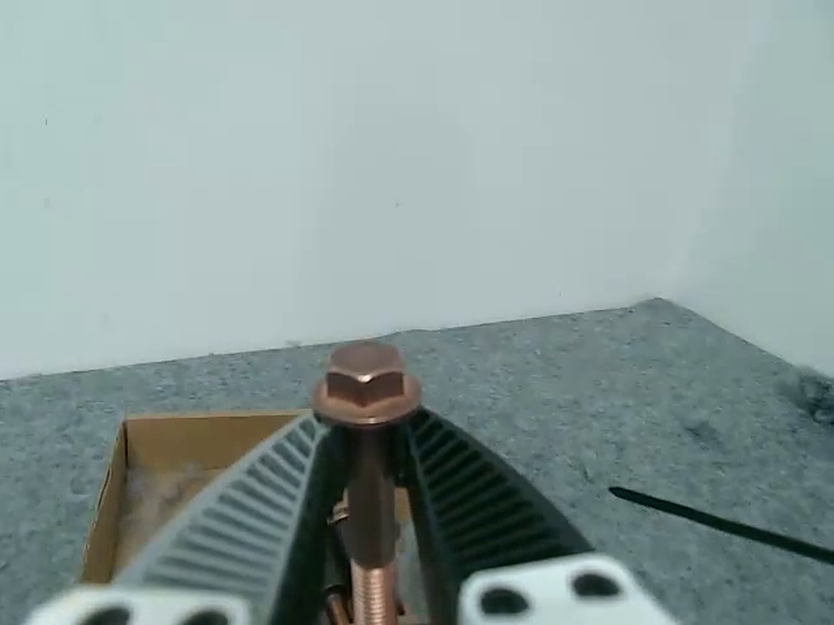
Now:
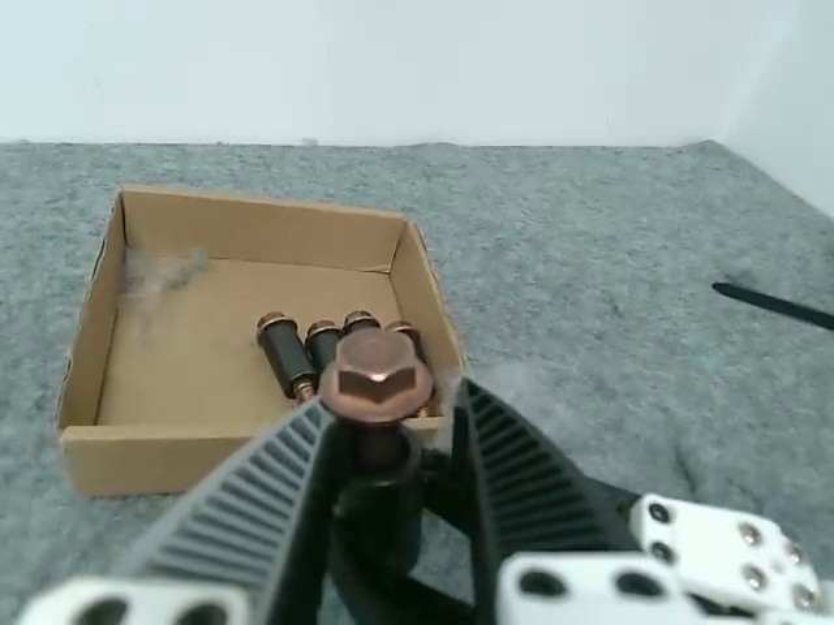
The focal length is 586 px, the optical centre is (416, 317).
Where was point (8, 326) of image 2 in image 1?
[17, 559]
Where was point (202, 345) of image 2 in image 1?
hidden
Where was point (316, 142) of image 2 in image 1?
[298, 343]
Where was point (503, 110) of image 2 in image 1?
[465, 294]
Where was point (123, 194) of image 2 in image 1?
[126, 423]
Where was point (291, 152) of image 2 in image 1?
[276, 356]
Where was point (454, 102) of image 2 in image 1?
[420, 293]
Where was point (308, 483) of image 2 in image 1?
on the gripper
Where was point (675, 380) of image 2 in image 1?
[650, 542]
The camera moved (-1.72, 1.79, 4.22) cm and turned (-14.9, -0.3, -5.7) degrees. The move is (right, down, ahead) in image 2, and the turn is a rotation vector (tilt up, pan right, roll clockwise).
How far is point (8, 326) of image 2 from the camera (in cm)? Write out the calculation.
In image 1: (17, 559)
Lens distortion: small
Without the rotation = (17, 559) rotated by (14.9, 0.3, 5.7) degrees = (32, 357)
Shift in y = 357 - 326 = 31 px
Pixels from centre = 357 - 317 = 40 px
Depth = (focal length × move down - pixels from centre × move ahead) / shift = (586 × 1.79 - 40 × 4.22) / 31 = (1048.94 - 168.8) / 31 = 880.14 / 31 = 28.4 cm
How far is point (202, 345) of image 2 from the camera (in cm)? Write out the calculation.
In image 1: hidden, so can't triangulate
Depth by eye ≈ 30.6 cm
